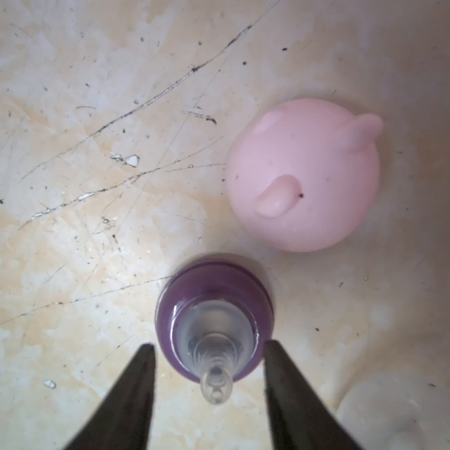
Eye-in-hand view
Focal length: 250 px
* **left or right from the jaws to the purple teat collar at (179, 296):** left
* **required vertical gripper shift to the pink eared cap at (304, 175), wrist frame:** up by 6.0 cm
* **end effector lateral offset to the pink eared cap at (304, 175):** right by 3.5 cm
